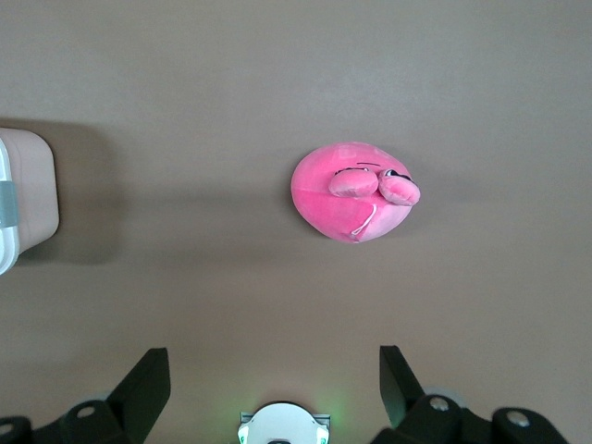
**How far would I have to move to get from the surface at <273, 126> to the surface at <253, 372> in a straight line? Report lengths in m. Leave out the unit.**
0.480

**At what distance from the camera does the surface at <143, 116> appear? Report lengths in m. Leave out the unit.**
0.607

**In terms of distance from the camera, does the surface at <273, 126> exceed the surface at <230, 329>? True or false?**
false

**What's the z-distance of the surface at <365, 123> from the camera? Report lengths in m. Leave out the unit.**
0.598

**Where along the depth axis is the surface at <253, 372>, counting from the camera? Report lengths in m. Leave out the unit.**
0.718

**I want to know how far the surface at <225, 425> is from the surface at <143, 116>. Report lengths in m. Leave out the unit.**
0.636

